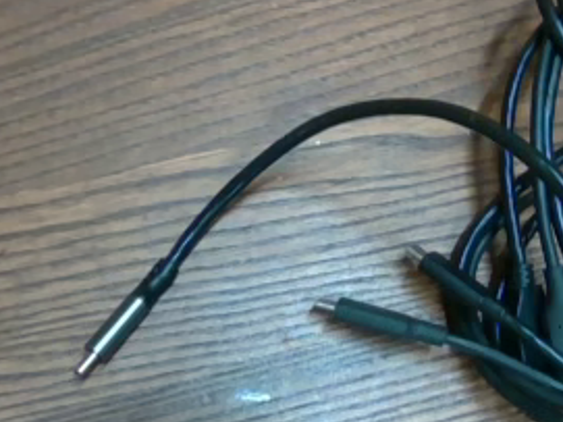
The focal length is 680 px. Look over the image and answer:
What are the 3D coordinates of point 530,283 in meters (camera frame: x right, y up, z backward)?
(0.078, -0.023, -0.210)

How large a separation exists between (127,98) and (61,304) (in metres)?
0.076

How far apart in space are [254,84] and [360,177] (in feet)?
0.168

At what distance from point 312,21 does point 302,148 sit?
0.053 metres

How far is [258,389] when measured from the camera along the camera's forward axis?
20.5 cm

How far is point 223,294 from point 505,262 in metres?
0.092

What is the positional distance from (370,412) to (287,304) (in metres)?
0.042

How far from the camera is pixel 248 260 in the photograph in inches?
8.67

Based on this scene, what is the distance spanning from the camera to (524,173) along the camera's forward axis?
0.220 meters

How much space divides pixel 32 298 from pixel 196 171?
0.219ft

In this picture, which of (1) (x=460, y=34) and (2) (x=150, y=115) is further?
(1) (x=460, y=34)

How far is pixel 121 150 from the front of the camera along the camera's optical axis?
23.1 centimetres

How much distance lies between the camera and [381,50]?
10.04 inches

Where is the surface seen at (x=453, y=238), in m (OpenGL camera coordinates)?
(0.059, -0.009, -0.229)

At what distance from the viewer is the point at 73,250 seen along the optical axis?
0.217 metres

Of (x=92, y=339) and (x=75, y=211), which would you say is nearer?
(x=92, y=339)

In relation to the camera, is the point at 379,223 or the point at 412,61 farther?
the point at 412,61

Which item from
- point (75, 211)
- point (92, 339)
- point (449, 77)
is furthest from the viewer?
point (449, 77)

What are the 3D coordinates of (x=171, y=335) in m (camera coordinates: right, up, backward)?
(-0.034, -0.039, -0.209)

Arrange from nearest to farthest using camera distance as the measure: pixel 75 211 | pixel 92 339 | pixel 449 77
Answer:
pixel 92 339
pixel 75 211
pixel 449 77

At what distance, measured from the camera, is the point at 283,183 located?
23.1 cm

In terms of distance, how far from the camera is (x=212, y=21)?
0.254m

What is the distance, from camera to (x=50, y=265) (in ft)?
0.704
